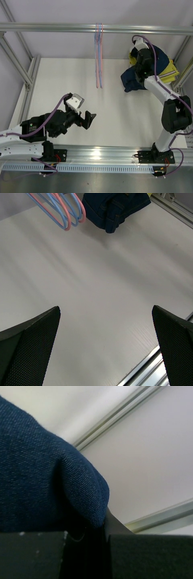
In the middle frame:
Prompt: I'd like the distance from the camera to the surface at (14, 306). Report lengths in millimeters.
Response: The surface at (14, 306) sits about 465 mm away.

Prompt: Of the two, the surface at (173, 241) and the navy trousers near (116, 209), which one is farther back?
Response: The surface at (173, 241) lies farther out.

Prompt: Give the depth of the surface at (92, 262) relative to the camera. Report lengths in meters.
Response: About 0.531 m.

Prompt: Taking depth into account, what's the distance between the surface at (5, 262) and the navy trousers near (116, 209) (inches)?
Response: That's roughly 15.5 in.

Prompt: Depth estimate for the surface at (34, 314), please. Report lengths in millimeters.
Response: It's 452 mm away.

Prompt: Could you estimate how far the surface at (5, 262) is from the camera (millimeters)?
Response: The camera is 536 mm from the surface at (5, 262).

